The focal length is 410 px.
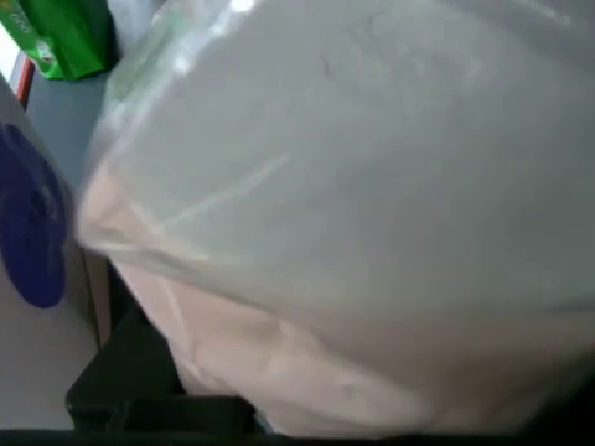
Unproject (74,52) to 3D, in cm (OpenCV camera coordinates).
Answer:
(-21.1, -16.3, 40.3)

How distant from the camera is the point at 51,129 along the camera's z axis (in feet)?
1.216

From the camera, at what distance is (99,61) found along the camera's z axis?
41.8 centimetres

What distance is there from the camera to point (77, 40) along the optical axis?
39.7cm

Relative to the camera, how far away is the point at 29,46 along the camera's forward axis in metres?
0.392

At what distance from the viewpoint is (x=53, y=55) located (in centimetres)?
39.9

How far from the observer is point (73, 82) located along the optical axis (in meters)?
0.425

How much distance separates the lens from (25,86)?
16.30 inches

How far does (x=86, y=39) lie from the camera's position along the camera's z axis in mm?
402

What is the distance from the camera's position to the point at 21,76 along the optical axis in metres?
0.423
